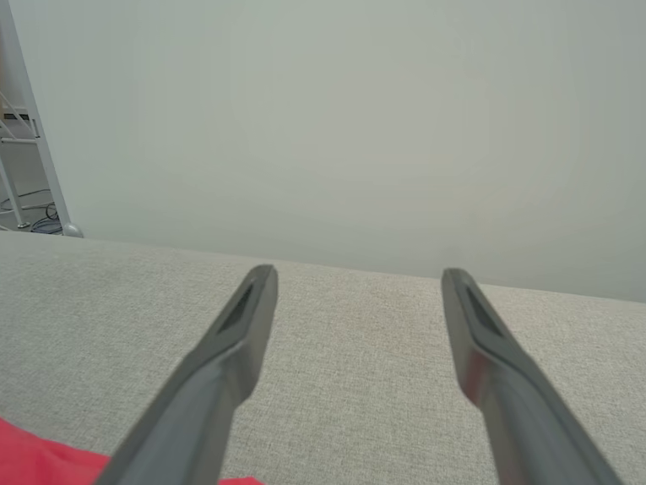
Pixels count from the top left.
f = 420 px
Compare the depth of the point at 318,179 and the point at 621,318. Which is farther? Answer in a sentence.
=> The point at 318,179 is further.
depth of the point at 324,122
Round it. Tell me briefly.
=> Looks like 63 cm.
Figure out the depth difference between the point at 384,141 and the closer point at 579,39
Round it. Tell me briefly.
=> 12 cm behind.
Is the distance from the camera to the point at 360,94 smaller than the distance from the camera to the point at 315,356? Reply YES or NO.
=> NO
For the log: distance between the point at 360,94 and the point at 315,356? Round it. Tell me briefly.
=> roughly 40 cm
